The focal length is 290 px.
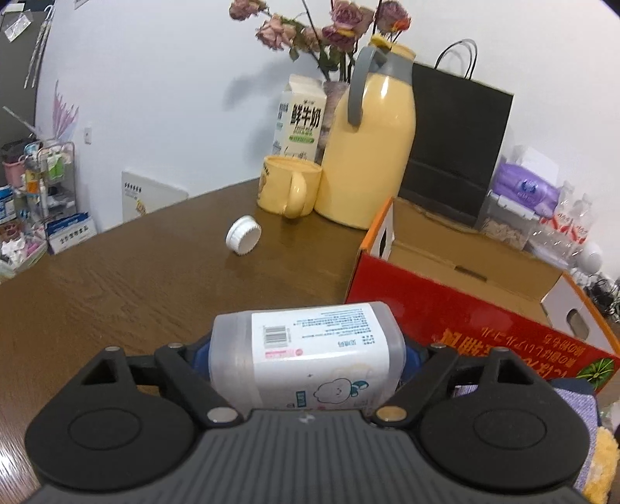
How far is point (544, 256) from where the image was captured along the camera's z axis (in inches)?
17.31

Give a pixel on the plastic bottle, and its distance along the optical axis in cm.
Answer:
[306, 357], 10.2 cm

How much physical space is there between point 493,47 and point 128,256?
791mm

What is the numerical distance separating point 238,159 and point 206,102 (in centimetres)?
22.2

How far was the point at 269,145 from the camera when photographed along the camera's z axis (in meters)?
0.734

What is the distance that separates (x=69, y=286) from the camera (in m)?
0.203

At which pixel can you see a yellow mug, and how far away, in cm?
(289,190), 41.6 cm

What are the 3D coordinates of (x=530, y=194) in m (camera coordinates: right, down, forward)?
(0.412, -0.120, 0.411)

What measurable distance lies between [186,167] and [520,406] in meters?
1.001

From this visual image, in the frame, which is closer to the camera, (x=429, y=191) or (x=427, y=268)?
(x=427, y=268)

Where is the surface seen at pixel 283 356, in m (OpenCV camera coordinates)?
(-0.009, 0.035, 0.101)

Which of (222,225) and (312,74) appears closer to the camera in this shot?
(222,225)

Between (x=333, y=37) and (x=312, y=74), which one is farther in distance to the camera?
(x=312, y=74)

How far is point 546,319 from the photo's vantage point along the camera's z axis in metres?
0.329

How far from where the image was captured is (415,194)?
0.536m

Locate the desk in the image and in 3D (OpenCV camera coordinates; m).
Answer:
(116,279), at (-0.182, 0.019, 0.232)

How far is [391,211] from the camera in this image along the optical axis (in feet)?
1.297

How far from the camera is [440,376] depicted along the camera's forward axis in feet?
0.246

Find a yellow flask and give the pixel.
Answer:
(368,155)

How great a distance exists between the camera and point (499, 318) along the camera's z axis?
0.189 m

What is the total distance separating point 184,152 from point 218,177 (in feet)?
0.555
